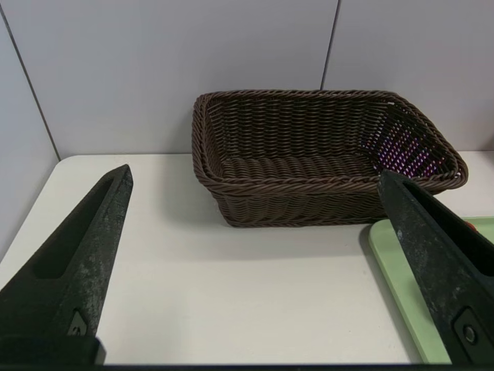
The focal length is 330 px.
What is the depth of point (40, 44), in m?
0.412
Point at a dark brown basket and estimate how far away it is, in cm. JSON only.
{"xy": [294, 148], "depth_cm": 50.7}
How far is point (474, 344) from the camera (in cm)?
7.5
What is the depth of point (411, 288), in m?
0.349
